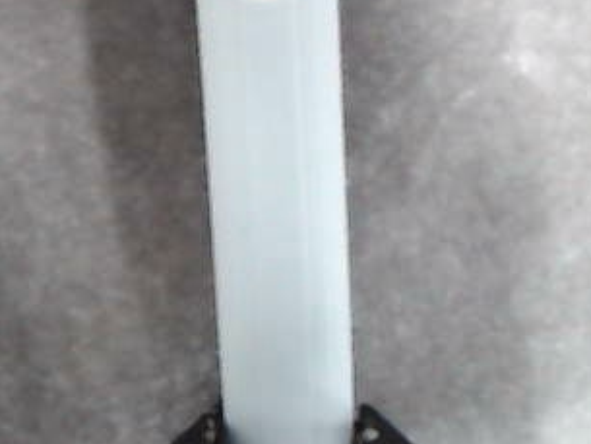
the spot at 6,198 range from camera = 5 inches
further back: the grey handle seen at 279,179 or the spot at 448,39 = The spot at 448,39
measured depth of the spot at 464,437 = 5 inches
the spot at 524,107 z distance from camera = 5 inches
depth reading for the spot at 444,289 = 5 inches
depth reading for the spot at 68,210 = 5 inches
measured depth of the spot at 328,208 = 4 inches
